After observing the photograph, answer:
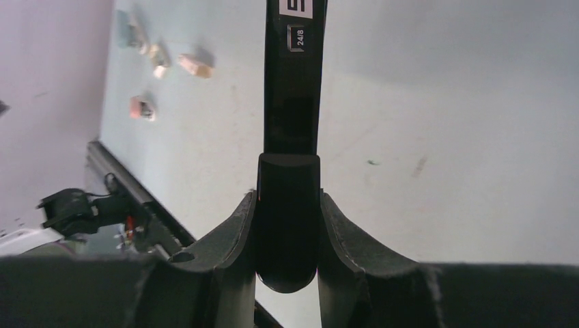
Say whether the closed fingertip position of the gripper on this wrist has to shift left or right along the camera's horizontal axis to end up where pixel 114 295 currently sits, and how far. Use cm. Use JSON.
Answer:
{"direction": "left", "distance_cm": 1.7}

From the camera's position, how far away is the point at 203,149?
1.586 feet

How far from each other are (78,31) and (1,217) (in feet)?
1.73

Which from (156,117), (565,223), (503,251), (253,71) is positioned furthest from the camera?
(156,117)

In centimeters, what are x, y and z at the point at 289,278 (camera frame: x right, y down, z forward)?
(-0.1, 4.7, 12.2)

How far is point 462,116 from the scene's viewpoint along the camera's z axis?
247 millimetres

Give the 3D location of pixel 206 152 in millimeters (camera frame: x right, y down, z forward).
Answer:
(-139, -20, 480)

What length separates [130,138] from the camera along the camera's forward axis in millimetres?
663

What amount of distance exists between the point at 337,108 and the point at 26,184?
89.0 cm

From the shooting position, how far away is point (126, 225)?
65.6 cm

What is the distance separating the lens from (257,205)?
4.77 inches

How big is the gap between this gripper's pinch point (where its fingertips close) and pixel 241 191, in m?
0.29

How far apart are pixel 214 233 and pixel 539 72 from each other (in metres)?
0.26

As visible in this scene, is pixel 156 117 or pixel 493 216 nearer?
pixel 493 216

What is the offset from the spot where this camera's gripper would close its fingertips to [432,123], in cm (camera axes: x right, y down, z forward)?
(12.7, -5.3, 11.2)

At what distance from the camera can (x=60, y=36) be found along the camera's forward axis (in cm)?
70.2

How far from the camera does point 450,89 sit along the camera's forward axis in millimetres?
251

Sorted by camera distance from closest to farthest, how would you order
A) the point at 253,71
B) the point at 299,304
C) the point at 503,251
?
the point at 503,251, the point at 299,304, the point at 253,71

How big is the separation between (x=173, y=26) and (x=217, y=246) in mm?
559

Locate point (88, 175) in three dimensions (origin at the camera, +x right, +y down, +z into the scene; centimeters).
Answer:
(-59.4, 3.2, 85.1)

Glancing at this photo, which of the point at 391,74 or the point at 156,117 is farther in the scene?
the point at 156,117

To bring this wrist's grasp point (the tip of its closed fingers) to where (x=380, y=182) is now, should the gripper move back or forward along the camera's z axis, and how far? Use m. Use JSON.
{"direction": "forward", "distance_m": 0.145}

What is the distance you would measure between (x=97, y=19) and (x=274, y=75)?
2.810 ft

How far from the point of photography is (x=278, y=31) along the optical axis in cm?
11.4

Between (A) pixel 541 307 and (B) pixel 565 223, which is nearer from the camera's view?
(A) pixel 541 307

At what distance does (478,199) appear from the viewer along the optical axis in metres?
0.24

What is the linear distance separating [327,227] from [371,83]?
0.24 metres
